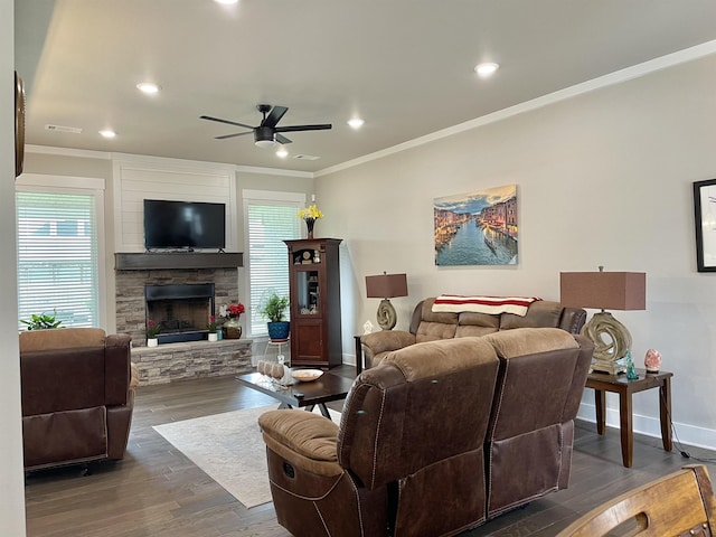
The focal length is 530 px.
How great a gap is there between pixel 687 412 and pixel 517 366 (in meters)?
2.41

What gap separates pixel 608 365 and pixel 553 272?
48.6 inches

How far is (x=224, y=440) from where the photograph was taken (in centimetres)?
420

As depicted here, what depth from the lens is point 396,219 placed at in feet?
21.9

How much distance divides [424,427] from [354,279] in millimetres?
5375

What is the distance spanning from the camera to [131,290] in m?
6.77

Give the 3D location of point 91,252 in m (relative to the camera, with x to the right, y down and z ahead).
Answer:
(-3.33, -0.20, 6.57)

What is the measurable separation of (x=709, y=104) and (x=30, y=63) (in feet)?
15.9

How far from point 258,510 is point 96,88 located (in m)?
3.53

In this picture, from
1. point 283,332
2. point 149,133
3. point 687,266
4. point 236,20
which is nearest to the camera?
point 236,20

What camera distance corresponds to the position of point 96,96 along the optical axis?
14.8 feet

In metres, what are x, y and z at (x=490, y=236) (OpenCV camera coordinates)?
(1.35, -0.32, 5.35)

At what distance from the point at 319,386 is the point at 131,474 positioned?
4.61ft

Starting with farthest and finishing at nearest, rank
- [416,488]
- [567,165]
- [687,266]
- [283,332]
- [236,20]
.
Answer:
[283,332] > [567,165] > [687,266] > [236,20] > [416,488]

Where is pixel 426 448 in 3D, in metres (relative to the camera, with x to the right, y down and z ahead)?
(0.29, 0.75, 2.19)

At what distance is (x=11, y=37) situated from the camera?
105cm

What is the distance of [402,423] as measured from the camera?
80.8 inches

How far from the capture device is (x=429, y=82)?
438 centimetres

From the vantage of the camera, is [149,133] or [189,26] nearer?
[189,26]

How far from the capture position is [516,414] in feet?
8.16

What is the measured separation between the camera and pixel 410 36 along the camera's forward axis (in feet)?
11.5

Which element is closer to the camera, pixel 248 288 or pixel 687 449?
pixel 687 449

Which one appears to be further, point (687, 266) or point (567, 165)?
point (567, 165)
